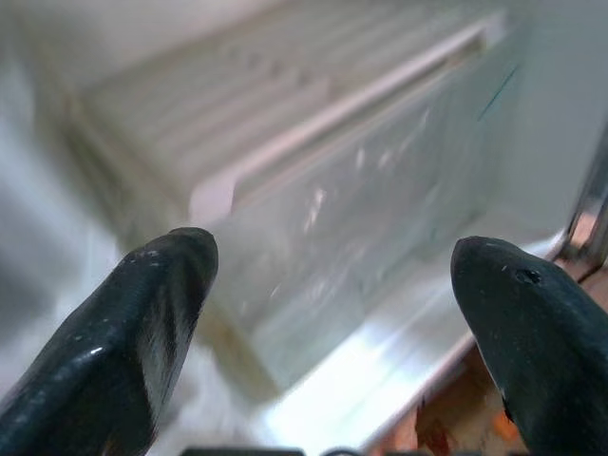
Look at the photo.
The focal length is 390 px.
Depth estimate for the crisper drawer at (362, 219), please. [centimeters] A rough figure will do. Looks like 31 cm.
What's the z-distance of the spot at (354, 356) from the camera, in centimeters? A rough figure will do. The camera is 36 cm from the spot at (354, 356).
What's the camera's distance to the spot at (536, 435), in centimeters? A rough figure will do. I'd estimate 7 cm.
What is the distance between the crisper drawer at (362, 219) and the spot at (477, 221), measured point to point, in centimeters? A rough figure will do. About 20 cm apart.
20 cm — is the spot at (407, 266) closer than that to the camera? No.
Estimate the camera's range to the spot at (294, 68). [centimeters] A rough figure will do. It's roughly 25 cm from the lens.
